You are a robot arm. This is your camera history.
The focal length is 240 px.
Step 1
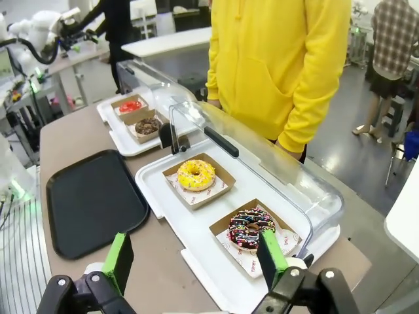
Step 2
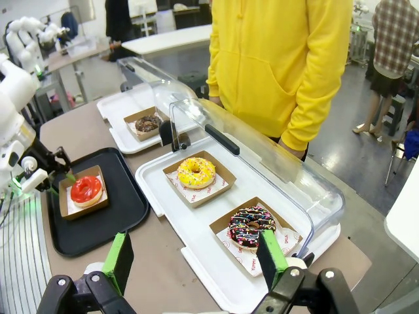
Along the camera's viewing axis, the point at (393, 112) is 194.0 cm out.
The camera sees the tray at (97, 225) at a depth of 51.5 cm.
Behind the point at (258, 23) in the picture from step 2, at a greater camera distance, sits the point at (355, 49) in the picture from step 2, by 314.6 cm.
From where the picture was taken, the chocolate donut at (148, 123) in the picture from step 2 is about 78.4 cm away.
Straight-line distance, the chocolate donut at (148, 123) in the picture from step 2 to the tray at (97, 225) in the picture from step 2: 39.8 cm.
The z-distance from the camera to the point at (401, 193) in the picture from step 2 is 51.1 cm.
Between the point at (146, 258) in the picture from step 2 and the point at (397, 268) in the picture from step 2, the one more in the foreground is the point at (146, 258) in the picture from step 2.
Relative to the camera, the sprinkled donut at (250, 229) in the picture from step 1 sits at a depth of 44.5 cm.
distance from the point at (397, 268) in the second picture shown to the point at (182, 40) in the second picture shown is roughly 214.5 cm
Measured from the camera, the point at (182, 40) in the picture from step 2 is 159.7 cm away.
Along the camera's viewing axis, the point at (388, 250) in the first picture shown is 113.0 cm out.
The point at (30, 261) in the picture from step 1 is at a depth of 56.6 cm.
